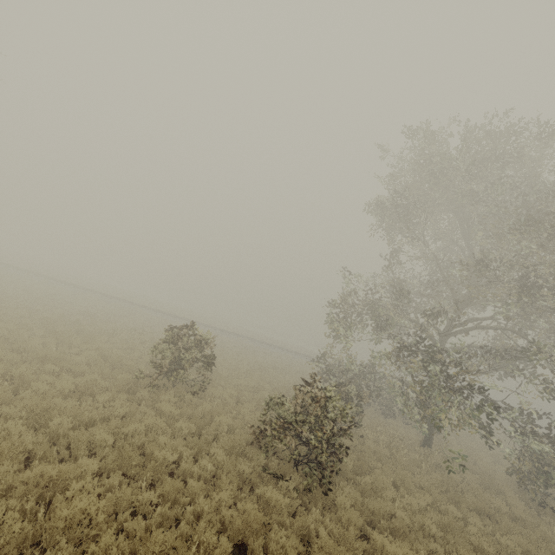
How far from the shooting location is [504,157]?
13586mm

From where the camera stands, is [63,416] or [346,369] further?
[346,369]

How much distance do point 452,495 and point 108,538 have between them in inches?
461

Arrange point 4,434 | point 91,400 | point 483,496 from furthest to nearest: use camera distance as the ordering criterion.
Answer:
point 483,496
point 91,400
point 4,434

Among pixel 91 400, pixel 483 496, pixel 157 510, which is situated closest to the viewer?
pixel 157 510

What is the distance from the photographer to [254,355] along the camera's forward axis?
97.0 ft

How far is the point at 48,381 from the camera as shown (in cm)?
945

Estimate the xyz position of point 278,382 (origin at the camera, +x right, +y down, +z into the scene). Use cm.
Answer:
(10, 774, 2039)

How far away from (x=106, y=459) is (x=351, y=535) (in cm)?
633

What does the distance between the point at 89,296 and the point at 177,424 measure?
29.0 metres

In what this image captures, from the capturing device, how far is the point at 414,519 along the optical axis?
26.1 ft

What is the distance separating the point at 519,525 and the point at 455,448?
736 centimetres

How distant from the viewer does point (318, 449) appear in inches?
323

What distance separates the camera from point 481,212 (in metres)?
14.1

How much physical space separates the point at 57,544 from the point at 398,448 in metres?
13.2

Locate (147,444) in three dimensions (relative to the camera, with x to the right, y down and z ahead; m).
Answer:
(-3.74, 4.81, 8.00)

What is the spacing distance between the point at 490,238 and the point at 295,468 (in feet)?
40.4

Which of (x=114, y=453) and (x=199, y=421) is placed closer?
(x=114, y=453)

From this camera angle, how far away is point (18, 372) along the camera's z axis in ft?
29.5

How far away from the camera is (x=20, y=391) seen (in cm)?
833

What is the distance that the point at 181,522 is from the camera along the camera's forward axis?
564cm

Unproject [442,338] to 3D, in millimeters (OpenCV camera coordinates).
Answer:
(9599, 3553, 16125)

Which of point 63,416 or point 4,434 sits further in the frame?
point 63,416
